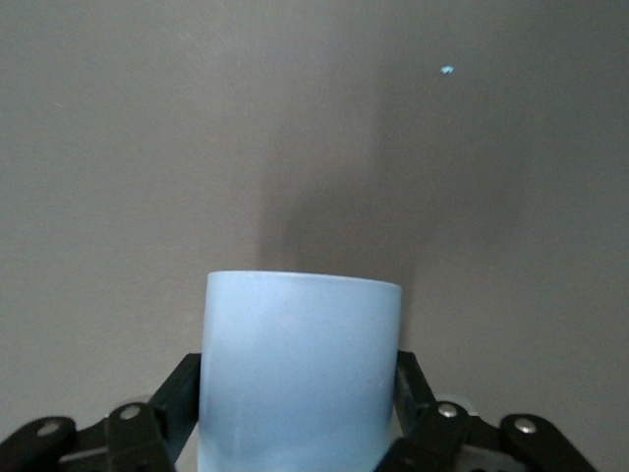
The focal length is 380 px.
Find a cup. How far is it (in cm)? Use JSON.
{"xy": [300, 346], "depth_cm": 11.8}
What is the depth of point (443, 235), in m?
0.244
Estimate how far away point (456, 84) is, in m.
0.240
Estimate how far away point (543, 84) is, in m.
0.243
